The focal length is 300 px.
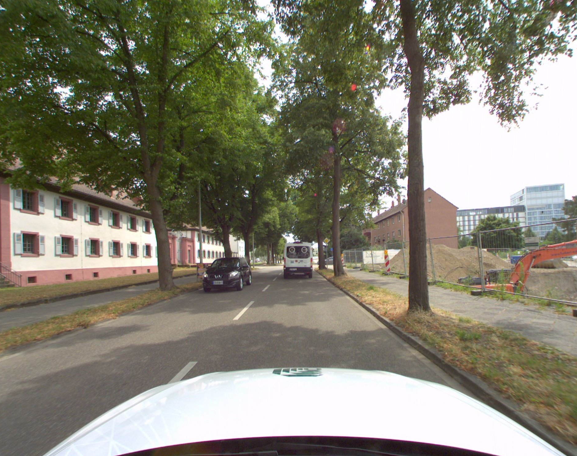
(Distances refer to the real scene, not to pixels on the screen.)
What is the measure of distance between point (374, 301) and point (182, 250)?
45.4m

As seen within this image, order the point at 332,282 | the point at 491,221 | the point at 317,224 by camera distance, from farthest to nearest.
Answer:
the point at 491,221
the point at 317,224
the point at 332,282

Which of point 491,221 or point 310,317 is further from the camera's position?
point 491,221

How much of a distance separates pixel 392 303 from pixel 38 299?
12215 millimetres

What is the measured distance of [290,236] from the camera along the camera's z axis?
66561mm

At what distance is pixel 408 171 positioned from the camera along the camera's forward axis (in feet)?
21.6

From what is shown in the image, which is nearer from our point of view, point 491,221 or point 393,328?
point 393,328

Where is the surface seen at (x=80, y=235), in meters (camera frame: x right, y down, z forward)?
(-17.48, 0.70, 25.50)

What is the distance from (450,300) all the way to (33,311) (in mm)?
12355

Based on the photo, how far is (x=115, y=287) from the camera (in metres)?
15.2

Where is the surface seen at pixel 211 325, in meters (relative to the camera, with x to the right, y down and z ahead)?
(-1.72, 2.16, 6.53)

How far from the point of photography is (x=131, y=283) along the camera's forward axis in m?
17.0

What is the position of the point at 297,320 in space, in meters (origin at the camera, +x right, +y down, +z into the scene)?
(0.22, 2.17, 6.97)

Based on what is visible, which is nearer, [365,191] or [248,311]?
[248,311]

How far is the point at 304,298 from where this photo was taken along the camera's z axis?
34.3 ft

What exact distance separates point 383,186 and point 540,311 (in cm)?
1238

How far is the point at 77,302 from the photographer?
10609mm

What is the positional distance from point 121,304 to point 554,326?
1130 cm

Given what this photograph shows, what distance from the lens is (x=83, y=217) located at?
26.1 m

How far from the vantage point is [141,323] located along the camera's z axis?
7.26m

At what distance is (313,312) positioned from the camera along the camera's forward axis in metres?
7.81

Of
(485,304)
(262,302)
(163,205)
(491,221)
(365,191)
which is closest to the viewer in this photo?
(485,304)

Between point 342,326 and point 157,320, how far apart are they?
4.60 m
